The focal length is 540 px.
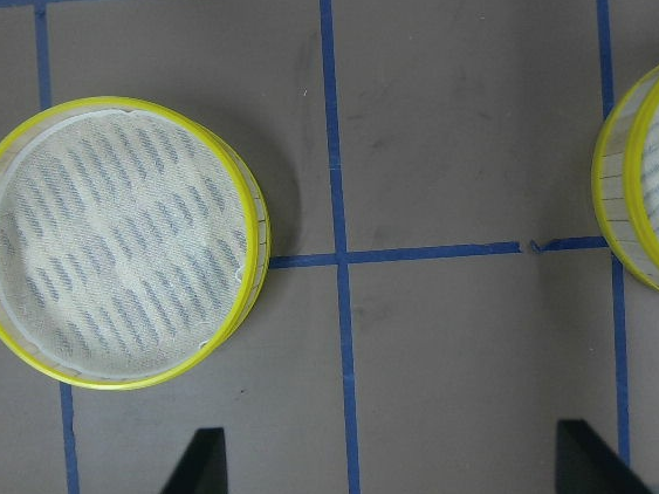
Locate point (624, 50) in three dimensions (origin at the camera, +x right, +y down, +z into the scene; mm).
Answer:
(254, -169, 451)

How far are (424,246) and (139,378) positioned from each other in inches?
9.93

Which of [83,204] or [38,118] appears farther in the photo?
[83,204]

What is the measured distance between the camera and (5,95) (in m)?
0.47

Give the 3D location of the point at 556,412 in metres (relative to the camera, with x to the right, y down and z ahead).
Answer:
(0.199, 0.145, 0.469)

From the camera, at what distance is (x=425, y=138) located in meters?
0.46

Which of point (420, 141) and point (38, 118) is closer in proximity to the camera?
point (38, 118)

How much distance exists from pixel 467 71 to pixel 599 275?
0.690ft

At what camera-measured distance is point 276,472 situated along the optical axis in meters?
0.48

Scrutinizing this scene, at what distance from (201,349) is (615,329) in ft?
1.14

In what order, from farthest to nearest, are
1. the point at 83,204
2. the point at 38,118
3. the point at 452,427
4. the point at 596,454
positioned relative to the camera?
the point at 452,427 → the point at 83,204 → the point at 38,118 → the point at 596,454

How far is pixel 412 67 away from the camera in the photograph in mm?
456

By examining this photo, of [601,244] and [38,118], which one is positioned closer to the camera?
[38,118]

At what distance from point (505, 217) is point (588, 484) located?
0.36 m

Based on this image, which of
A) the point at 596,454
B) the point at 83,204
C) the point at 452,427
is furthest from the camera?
the point at 452,427

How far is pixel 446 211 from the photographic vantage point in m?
0.46

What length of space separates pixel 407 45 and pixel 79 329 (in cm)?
36.1

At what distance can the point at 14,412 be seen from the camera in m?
0.48

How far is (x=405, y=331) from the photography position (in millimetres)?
468

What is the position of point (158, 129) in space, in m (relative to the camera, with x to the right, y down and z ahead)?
(-0.136, -0.094, 0.434)

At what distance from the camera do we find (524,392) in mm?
469

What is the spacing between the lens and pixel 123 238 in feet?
1.47

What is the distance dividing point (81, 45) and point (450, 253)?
14.20 inches
